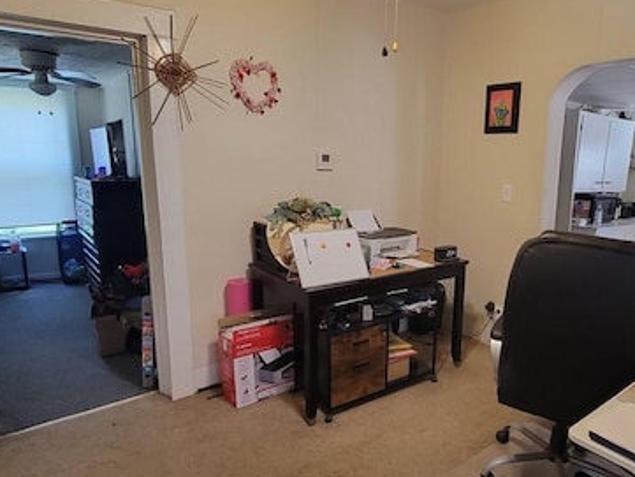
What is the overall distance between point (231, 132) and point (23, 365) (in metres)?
2.17

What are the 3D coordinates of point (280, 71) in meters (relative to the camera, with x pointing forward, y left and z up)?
(2.93, 0.20, 1.02)

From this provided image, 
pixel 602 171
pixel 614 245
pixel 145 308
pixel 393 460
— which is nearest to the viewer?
pixel 614 245

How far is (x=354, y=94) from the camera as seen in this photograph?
325cm

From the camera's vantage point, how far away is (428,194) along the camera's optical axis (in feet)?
12.2

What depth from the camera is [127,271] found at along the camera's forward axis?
13.1ft

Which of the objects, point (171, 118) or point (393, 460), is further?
point (171, 118)

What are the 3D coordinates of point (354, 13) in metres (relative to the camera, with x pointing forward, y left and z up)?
(3.17, -0.28, 1.52)

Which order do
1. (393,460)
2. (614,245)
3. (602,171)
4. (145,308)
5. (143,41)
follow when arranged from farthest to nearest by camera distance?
(602,171), (145,308), (143,41), (393,460), (614,245)

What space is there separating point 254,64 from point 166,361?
1.82 m

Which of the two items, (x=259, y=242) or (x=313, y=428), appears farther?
(x=259, y=242)

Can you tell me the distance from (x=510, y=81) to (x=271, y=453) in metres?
2.83

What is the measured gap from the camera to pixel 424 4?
11.2 ft

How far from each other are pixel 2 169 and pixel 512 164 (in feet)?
17.9

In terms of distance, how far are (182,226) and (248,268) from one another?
0.50m

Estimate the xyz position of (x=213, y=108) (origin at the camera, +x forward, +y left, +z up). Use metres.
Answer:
(2.74, 0.56, 0.73)

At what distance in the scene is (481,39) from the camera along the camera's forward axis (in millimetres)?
3311

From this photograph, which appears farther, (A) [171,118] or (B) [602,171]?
(B) [602,171]

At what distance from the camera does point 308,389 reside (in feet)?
8.05

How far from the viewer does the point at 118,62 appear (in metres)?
4.50

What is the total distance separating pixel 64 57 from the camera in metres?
4.48

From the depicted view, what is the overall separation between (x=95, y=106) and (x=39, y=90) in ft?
2.75

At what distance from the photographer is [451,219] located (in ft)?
12.1
